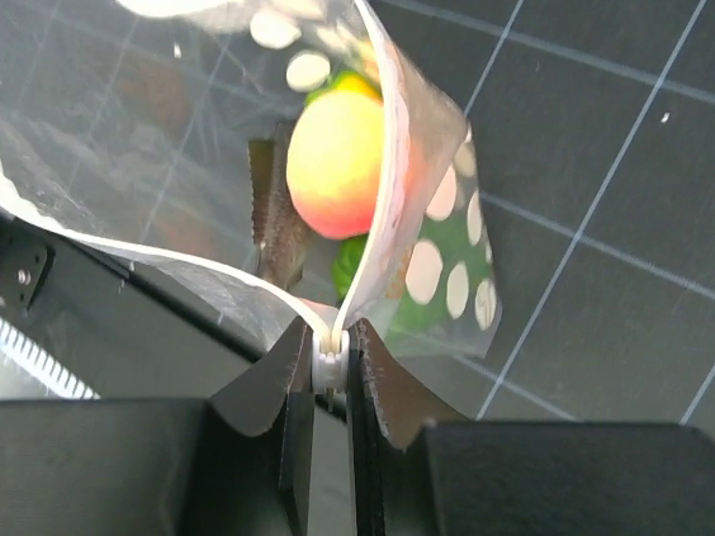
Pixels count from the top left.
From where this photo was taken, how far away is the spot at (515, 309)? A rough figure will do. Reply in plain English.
Depth: 34 centimeters.

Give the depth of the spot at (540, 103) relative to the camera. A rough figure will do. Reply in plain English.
Somewhere near 34 centimeters.

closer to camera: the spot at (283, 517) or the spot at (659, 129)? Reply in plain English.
The closer one is the spot at (283, 517).

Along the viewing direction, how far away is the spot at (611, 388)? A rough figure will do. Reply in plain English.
32 centimeters.

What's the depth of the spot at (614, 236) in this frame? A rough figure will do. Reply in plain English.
The spot at (614, 236) sits about 32 centimeters away.

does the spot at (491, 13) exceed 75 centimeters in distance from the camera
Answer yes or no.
No.

